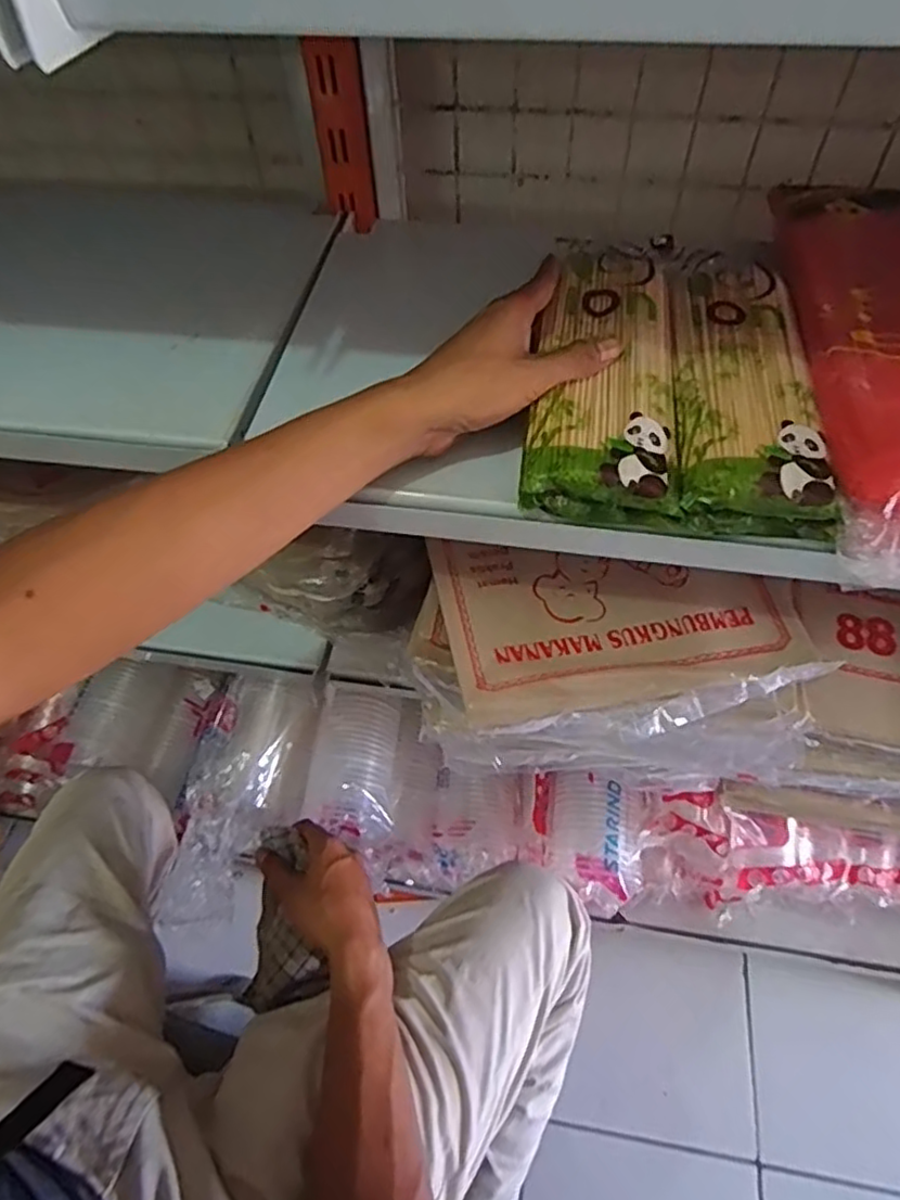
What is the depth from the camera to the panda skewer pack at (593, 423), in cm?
42.8
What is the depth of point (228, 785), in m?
0.691
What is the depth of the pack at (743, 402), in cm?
42.5
